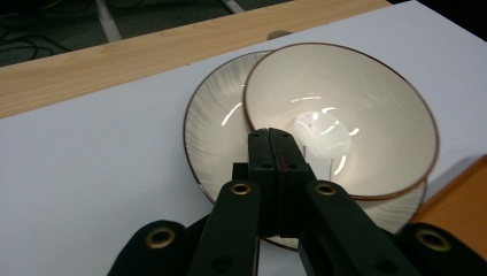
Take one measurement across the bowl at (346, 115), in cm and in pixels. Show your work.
Actual size ≈ 11.6 cm
Edges: (262, 58), (429, 171)
Size in pixels = √((429 − 262)² + (171 − 58)²) = 202 px
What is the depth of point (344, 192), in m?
0.070
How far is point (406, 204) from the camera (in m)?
0.166
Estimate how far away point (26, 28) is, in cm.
129.8
